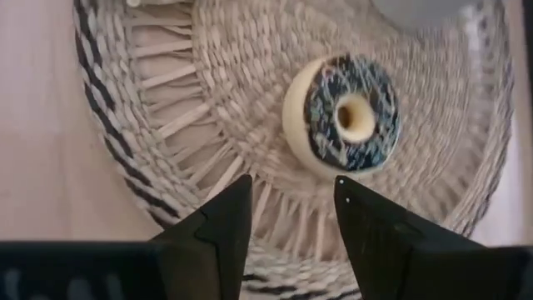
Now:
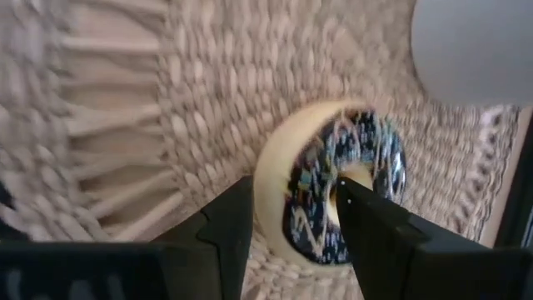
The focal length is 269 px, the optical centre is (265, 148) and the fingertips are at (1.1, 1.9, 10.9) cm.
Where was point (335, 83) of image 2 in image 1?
[319, 48]
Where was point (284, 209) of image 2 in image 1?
[308, 138]
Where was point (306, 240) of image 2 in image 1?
[331, 155]
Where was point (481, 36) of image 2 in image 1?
out of view
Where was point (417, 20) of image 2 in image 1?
out of view
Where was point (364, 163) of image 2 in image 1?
[355, 91]
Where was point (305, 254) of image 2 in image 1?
[334, 164]
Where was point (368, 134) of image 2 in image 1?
[350, 70]
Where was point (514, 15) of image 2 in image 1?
out of view
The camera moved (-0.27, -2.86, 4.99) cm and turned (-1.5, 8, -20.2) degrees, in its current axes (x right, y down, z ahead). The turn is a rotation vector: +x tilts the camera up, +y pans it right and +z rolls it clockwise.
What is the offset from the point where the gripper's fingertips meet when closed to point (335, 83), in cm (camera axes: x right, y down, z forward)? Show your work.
Same point in image 1: (319, 48)
Lens distortion: small
Corrected for the turn = (319, 48) rotated by (1.5, -8, 20.2) degrees = (313, 61)
Disparity in x = 313 - 335 = -22 px
Pixels from centre = 313 - 265 = 48 px
Depth = (focal length × move right - pixels from centre × move ahead) / disparity = (269 × (-0.27) - 48 × 4.99) / (-22) = (-72.63 - 239.52) / (-22) = -312.15 / (-22) = 14.2 cm
Right of the camera = (x - centre x) × depth / focal length = (335 - 265) × 14.2 / 269 = 3.7 cm
Down from the camera = (y - centre y) × depth / focal length = (83 - 148) × 14.2 / 269 = -3.4 cm
Offset = (right, down, depth) - fingertips = (3.7, -3.4, 14.2) - (1.1, 1.9, 10.9) = (2.6, -5.3, 3.3) cm
Is that point where the fingertips would close? no
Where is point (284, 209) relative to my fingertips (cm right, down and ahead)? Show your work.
Same point in image 1: (308, 138)
Lens distortion: small
Corrected for the turn = (308, 138) rotated by (1.5, -8, 20.2) degrees = (273, 140)
Disparity in y = 140 - 209 = -69 px
Pixels from centre = 140 - 148 = -8 px
Depth = (focal length × move down - pixels from centre × move ahead) / disparity = (269 × (-2.86) - (-8) × 4.99) / (-69) = (-769.34 - (-39.92)) / (-69) = -729.42 / (-69) = 10.6 cm
Right of the camera = (x - centre x) × depth / focal length = (284 - 265) × 10.6 / 269 = 0.7 cm
Down from the camera = (y - centre y) × depth / focal length = (209 - 148) × 10.6 / 269 = 2.4 cm
Offset = (right, down, depth) - fingertips = (0.7, 2.4, 10.6) - (1.1, 1.9, 10.9) = (-0.4, 0.5, -0.3) cm
Is that point where the fingertips would close? yes
